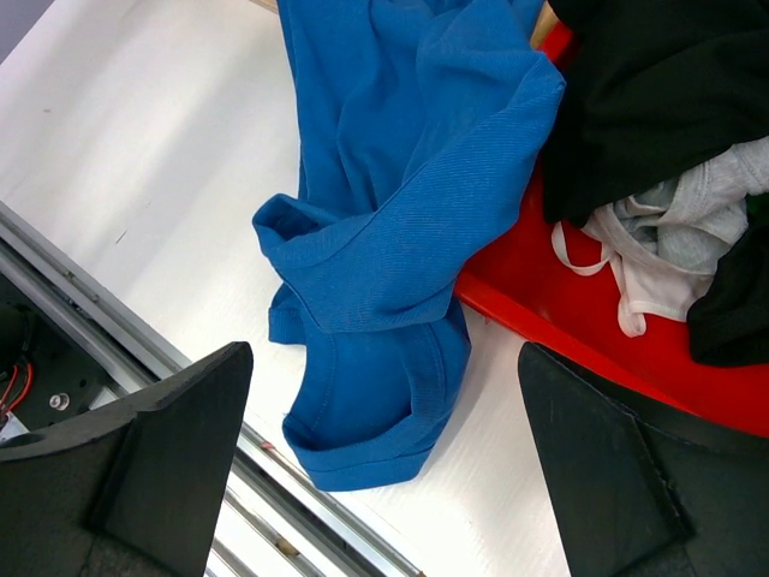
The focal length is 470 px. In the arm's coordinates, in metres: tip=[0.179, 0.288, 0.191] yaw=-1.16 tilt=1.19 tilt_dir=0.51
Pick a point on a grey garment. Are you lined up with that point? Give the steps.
Grey garment: at (690, 219)
Where the gripper would land, going straight down: (442, 396)
Error right in the picture ≈ 0.136 m
Error up in the picture ≈ 0.082 m
Picture right, in the arm's axes = (cos(yaw), sin(yaw)) = (cos(-1.16), sin(-1.16)) = (0.399, -0.917)
Picture up, in the arm's axes = (-sin(yaw), cos(yaw)) = (0.917, 0.399)
Move = error right × picture right + error up × picture up = 0.136 × (0.399, -0.917) + 0.082 × (0.917, 0.399) = (0.129, -0.092) m
Goal = tip + move = (0.179, 0.288) + (0.129, -0.092) = (0.308, 0.196) m
Length of the move = √(0.129² + (-0.092)²) = 0.158 m
Lined up (within 0.02 m)? 0.158 ≥ 0.02, so no
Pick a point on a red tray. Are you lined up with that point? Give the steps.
Red tray: at (517, 283)
Where the gripper would land, going straight down: (442, 396)
Error right in the picture ≈ 0.050 m
Error up in the picture ≈ 0.077 m
Picture right, in the arm's axes = (cos(yaw), sin(yaw)) = (cos(-1.16), sin(-1.16)) = (0.399, -0.917)
Picture up, in the arm's axes = (-sin(yaw), cos(yaw)) = (0.917, 0.399)
Move = error right × picture right + error up × picture up = 0.050 × (0.399, -0.917) + 0.077 × (0.917, 0.399) = (0.091, -0.015) m
Goal = tip + move = (0.179, 0.288) + (0.091, -0.015) = (0.270, 0.273) m
Length of the move = √(0.091² + (-0.015)²) = 0.092 m
Lined up (within 0.02 m)? 0.092 ≥ 0.02, so no
